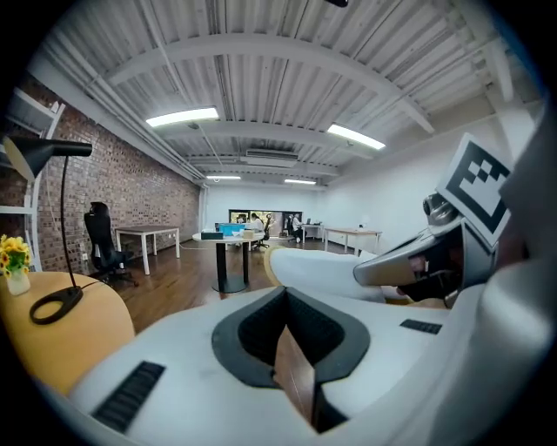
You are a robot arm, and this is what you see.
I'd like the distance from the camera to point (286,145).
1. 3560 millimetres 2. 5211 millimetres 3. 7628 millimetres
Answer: 1.
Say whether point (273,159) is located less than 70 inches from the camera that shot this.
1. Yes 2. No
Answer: 2.
